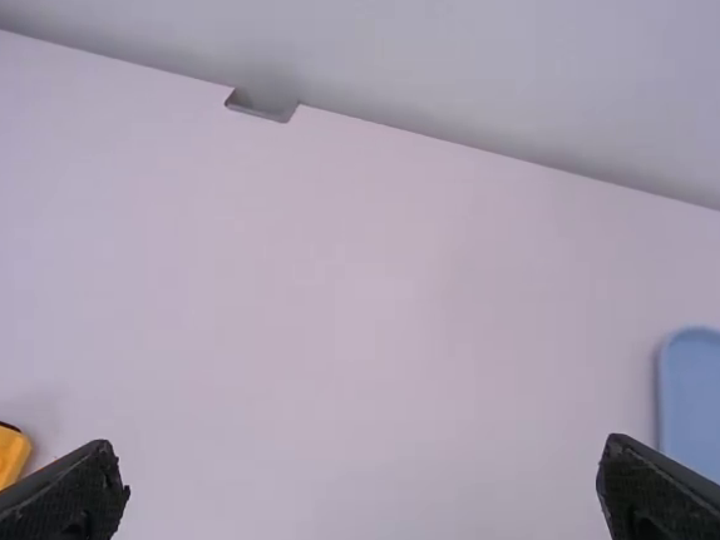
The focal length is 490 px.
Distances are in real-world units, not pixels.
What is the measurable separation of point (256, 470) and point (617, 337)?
0.259 meters

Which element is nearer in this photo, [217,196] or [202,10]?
[217,196]

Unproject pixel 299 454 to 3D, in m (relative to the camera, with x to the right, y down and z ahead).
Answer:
(-0.036, 0.108, 0.285)

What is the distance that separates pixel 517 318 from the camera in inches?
13.68

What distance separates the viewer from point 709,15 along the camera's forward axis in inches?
13.40

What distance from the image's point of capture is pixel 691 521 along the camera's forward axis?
68mm

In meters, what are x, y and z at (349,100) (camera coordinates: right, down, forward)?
(-0.010, -0.163, 0.480)

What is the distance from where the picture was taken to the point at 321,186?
41.0cm

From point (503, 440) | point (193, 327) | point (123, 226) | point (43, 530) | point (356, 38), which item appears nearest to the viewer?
point (43, 530)

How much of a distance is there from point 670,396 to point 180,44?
51.6cm

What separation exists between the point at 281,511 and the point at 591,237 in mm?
309

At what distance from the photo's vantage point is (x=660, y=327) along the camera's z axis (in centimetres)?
35.1

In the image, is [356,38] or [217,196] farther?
[356,38]

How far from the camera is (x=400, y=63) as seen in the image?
1.428 ft

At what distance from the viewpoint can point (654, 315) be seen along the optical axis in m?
0.357

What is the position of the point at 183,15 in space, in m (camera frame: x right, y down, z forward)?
(-0.165, -0.238, 0.463)

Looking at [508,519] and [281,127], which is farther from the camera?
[281,127]

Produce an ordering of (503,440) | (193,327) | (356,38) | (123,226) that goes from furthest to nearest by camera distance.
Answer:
(356,38)
(123,226)
(193,327)
(503,440)

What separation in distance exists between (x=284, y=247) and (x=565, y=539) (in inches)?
10.25

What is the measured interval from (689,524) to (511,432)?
0.802ft

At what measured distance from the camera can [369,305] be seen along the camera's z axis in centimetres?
34.6

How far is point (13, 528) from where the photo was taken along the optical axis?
66 millimetres

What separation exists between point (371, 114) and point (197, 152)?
0.170 m
